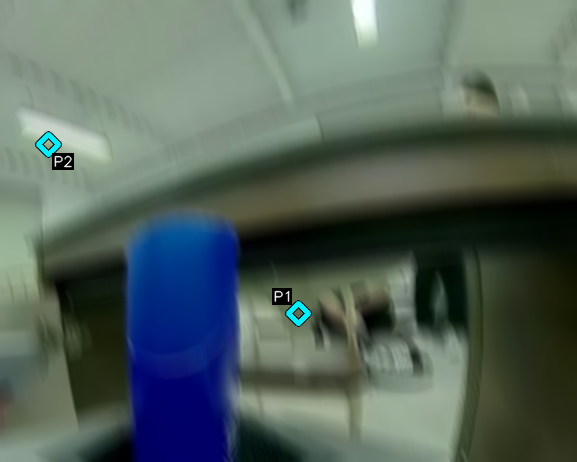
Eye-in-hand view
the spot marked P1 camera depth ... 40 cm
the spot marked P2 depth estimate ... 257 cm
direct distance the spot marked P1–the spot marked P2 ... 413 cm
